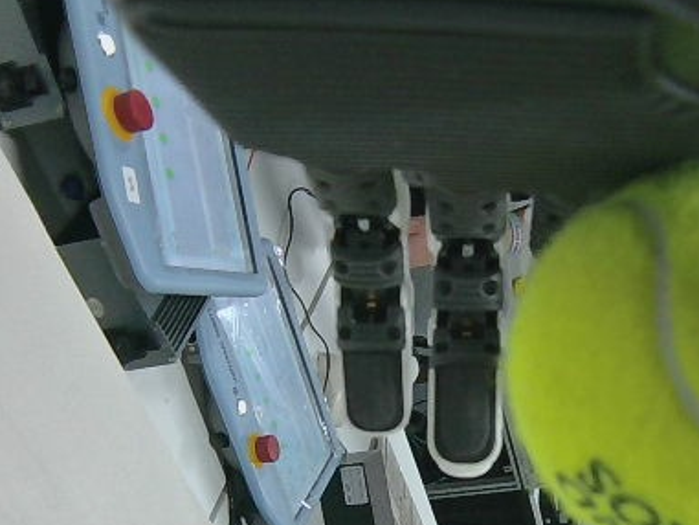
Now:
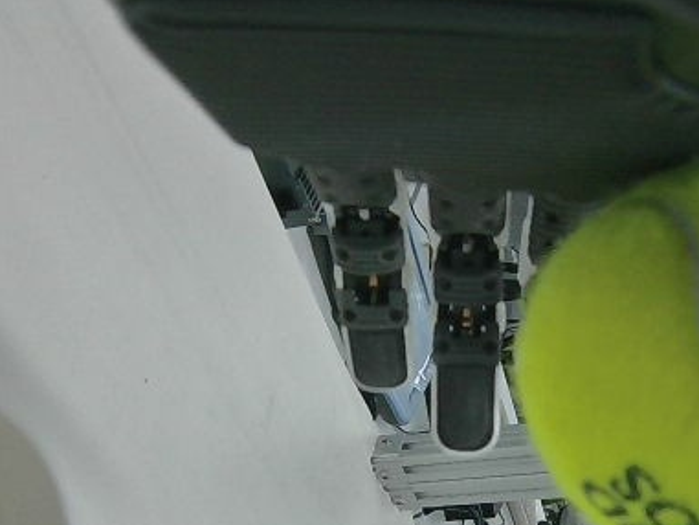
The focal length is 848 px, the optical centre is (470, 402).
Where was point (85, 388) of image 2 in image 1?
out of view
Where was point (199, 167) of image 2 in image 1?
[21, 335]
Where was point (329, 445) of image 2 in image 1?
out of view
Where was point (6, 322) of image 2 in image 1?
out of view
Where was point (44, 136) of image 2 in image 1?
out of view
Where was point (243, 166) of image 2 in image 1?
[78, 324]
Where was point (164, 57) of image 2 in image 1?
on the gripper
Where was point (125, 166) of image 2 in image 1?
out of view
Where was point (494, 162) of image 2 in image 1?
on the gripper
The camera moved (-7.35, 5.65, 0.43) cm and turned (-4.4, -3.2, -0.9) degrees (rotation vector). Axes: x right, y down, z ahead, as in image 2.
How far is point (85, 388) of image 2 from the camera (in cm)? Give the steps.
In image 1: out of view, so can't triangulate
Estimated depth ≈ 39.3 cm
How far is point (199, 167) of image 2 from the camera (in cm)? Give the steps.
In image 1: (21, 335)
Lens distortion: small
Without the rotation = (21, 335) rotated by (4.4, 3.2, 0.9) degrees = (78, 265)
Parallax in x = 78 − 199 = -121 px
Pixels from centre = 78 − 470 = -392 px
Depth = (focal length × move right − pixels from centre × move ahead) ÷ parallax = (848 × (-7.35) − (-392) × 0.43) ÷ (-121) = (-6232.8 − (-168.56)) ÷ (-121) = -6064.24 ÷ (-121) = 50.1 cm
